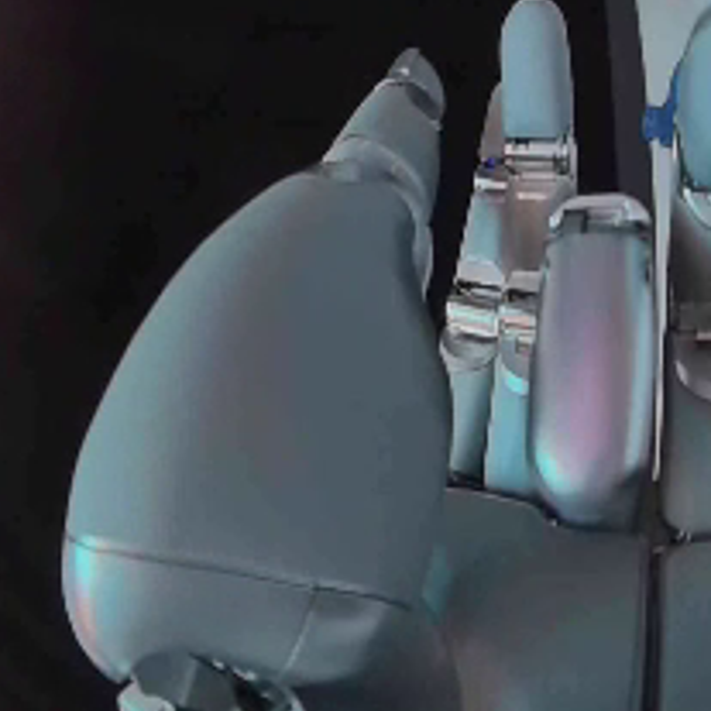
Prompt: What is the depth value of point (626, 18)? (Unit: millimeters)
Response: 271 millimeters.

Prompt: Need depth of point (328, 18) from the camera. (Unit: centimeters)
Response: 59 centimeters.

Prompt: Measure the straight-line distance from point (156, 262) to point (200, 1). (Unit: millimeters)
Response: 341 millimeters.

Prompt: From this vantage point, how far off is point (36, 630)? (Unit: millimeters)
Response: 632 millimeters.

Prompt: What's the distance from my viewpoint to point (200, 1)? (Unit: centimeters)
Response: 63 centimeters.

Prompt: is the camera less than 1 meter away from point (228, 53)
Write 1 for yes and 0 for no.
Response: 1

